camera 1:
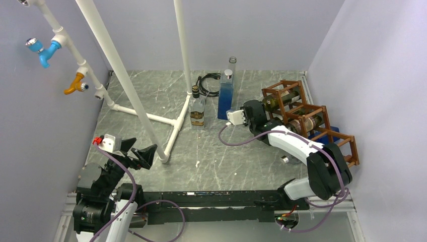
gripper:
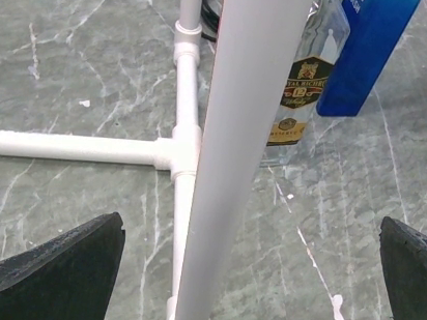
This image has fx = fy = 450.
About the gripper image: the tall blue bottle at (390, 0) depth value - 45.2 cm
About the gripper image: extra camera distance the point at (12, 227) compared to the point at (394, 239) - 30.7 cm
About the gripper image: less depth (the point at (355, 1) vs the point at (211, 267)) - The point at (211, 267)
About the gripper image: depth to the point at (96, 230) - 13.1 cm
